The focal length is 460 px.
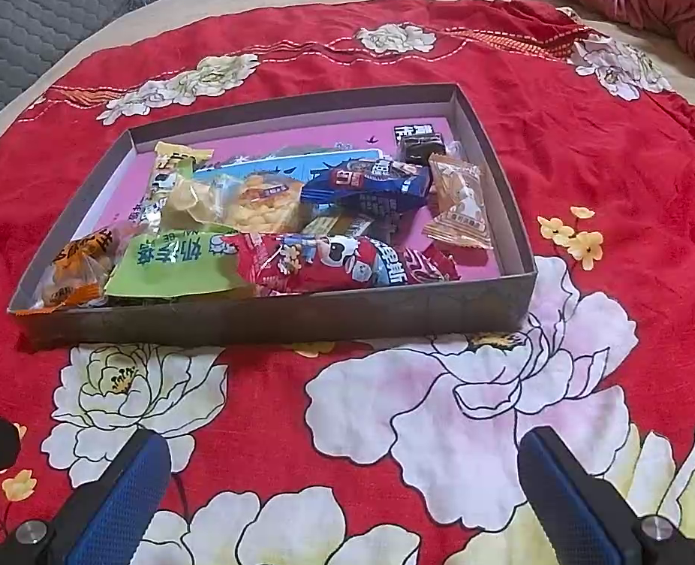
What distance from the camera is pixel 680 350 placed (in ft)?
0.593

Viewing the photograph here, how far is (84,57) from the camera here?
2.344 feet

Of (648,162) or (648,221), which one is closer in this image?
(648,221)

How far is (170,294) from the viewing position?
0.681ft

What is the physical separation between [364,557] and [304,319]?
0.112 m

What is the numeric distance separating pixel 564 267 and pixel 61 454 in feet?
0.951

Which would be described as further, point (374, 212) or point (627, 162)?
point (627, 162)

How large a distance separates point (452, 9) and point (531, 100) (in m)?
0.258

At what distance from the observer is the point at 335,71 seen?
445 mm

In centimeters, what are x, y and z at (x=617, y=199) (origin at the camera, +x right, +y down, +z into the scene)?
(18.4, -5.8, 27.3)

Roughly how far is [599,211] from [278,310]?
0.213 m

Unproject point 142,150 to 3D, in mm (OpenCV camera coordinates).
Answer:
(-193, -126, 393)

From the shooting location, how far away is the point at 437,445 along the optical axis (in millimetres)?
181

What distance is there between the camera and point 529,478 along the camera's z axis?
0.334ft

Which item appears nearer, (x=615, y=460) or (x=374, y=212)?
(x=615, y=460)

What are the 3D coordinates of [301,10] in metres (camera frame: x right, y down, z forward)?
(-0.071, -0.422, 0.625)

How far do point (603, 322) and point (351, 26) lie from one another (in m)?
0.508

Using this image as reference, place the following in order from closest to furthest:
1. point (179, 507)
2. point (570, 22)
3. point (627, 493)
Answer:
point (627, 493) → point (179, 507) → point (570, 22)

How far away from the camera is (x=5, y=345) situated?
9.53 inches

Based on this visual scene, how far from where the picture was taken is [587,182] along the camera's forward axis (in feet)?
0.935

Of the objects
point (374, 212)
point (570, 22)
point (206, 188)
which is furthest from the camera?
point (570, 22)

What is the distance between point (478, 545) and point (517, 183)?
229 mm

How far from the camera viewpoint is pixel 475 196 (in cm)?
25.7
